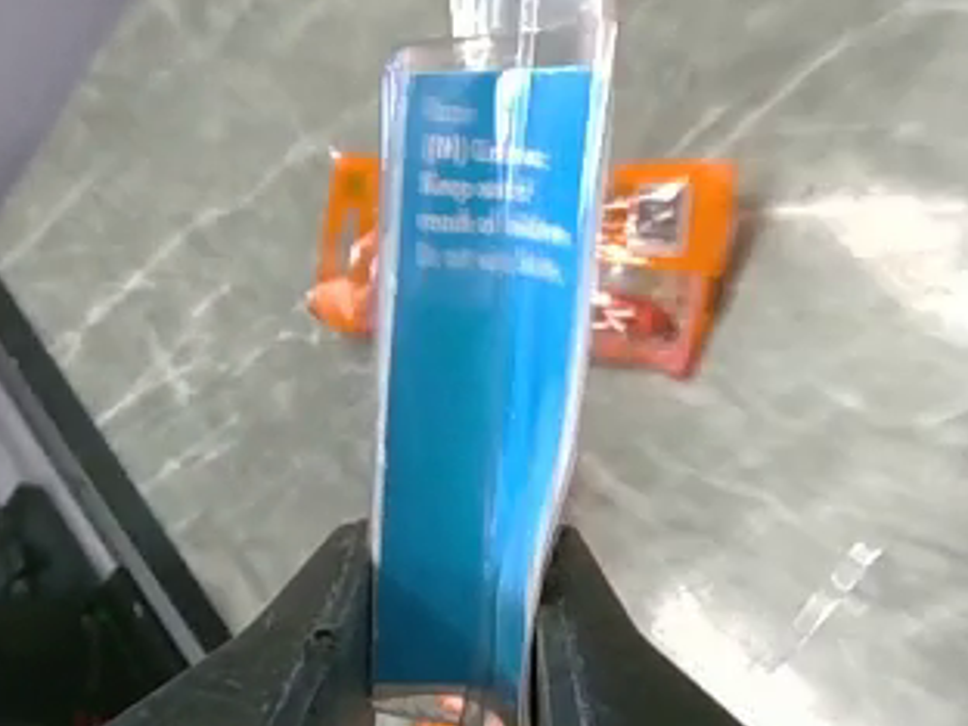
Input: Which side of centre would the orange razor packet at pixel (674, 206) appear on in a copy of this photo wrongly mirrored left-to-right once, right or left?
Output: Left
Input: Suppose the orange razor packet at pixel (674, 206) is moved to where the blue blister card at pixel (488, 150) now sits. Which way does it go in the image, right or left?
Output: Left
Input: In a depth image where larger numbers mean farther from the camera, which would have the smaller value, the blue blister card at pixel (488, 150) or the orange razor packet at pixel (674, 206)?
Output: The blue blister card
